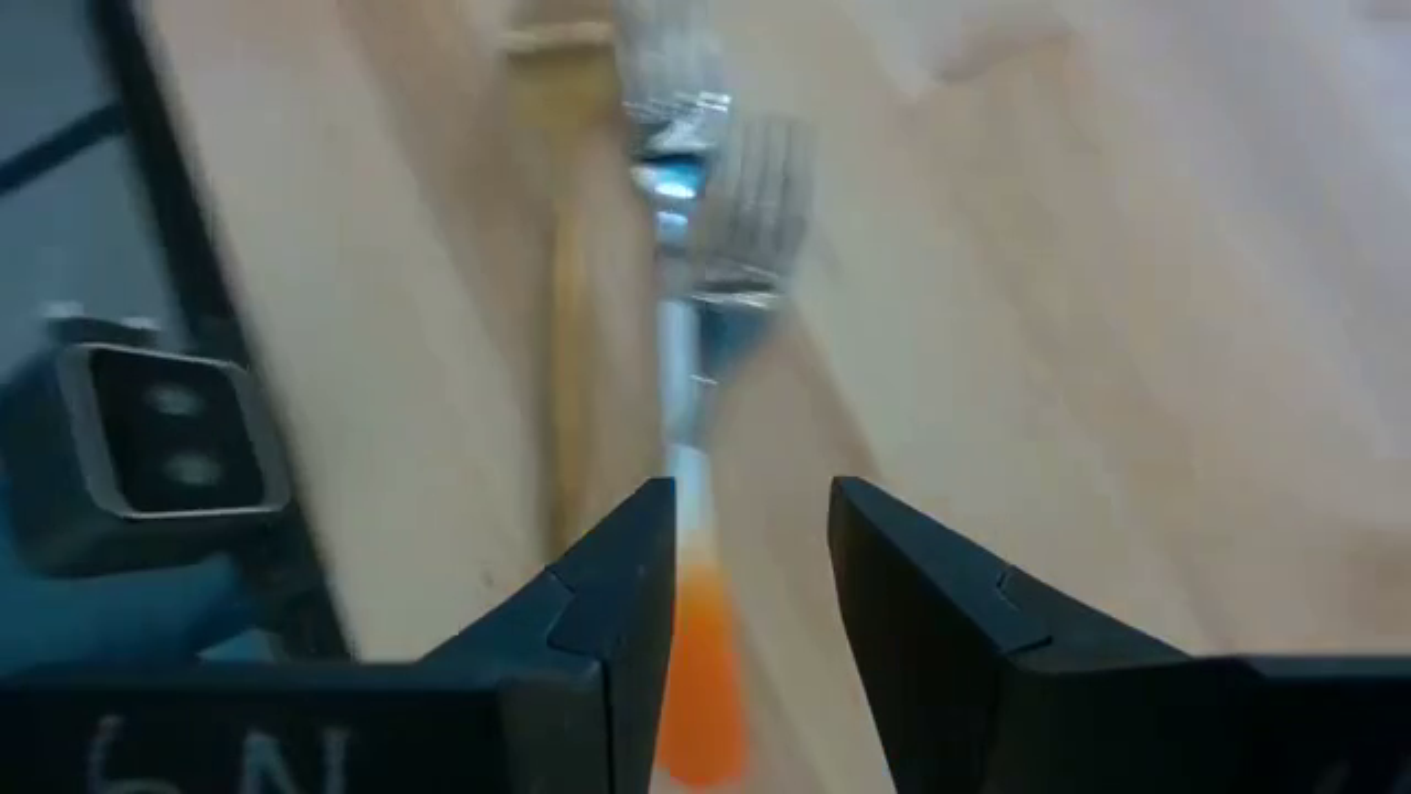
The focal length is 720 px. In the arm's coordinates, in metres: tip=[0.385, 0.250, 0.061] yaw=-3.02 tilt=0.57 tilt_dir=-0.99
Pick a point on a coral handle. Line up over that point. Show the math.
Coral handle: at (699, 642)
Spot straight below the gripper: (817, 507)
Error right in the picture ≈ -0.026 m
Error up in the picture ≈ -0.031 m
Picture right, in the arm's axes = (cos(yaw), sin(yaw)) = (cos(-3.02), sin(-3.02)) = (-0.993, -0.121)
Picture up, in the arm's axes = (-sin(yaw), cos(yaw)) = (0.121, -0.993)
Move = error right × picture right + error up × picture up = -0.026 × (-0.993, -0.121) + (-0.031) × (0.121, -0.993) = (0.022, 0.034) m
Goal = tip + move = (0.385, 0.250) + (0.022, 0.034) = (0.407, 0.284) m
Length of the move = √(0.022² + 0.034²) = 0.040 m
Lined up before the move (within 0.02 m)? 0.040 ≥ 0.02, so no
